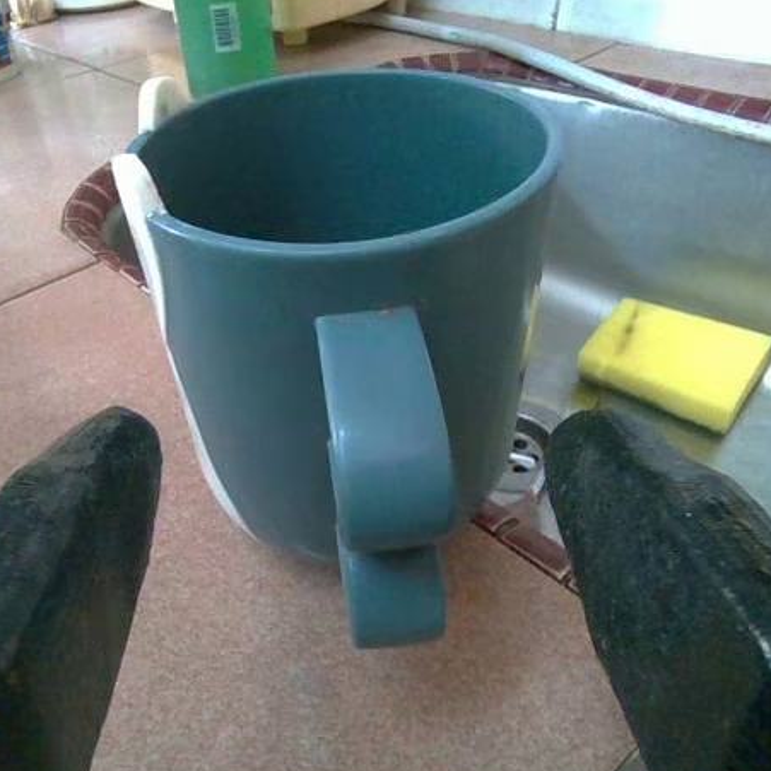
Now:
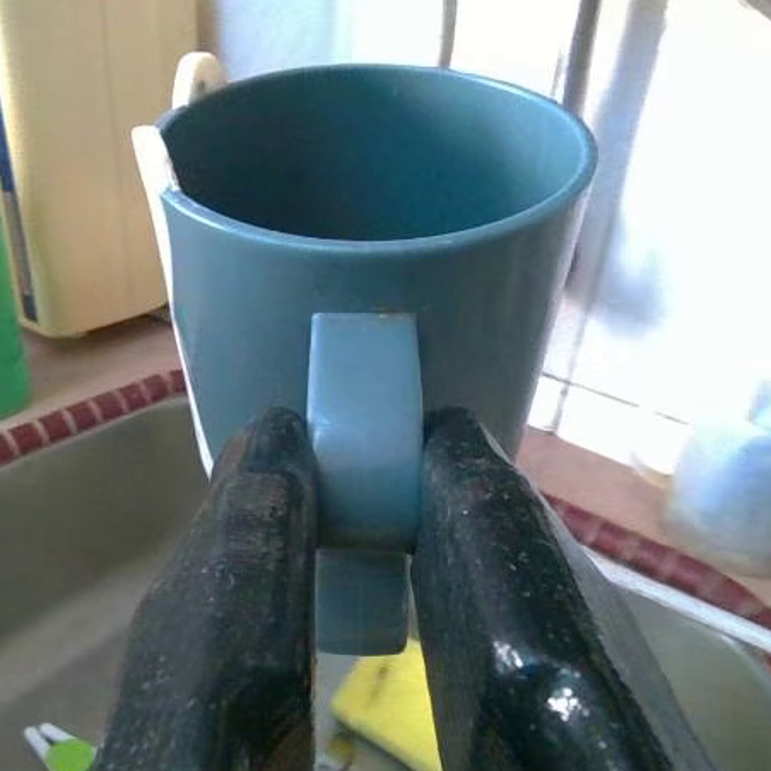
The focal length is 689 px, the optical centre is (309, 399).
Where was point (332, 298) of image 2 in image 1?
moved
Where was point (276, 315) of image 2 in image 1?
moved
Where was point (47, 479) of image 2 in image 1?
hidden
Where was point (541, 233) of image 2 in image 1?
on the gripper
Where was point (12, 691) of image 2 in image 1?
hidden
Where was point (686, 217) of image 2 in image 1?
out of view
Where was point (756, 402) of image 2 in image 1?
out of view
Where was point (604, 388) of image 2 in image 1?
out of view
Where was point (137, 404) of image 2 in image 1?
hidden
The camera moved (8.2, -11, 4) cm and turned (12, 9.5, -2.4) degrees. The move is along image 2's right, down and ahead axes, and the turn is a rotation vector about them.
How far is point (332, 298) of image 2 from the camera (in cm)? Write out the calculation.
Same point in image 1: it moved, so can't triangulate
Depth ≈ 9.8 cm
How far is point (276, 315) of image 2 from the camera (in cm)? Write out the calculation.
Same point in image 1: it moved, so can't triangulate
Depth ≈ 10.4 cm
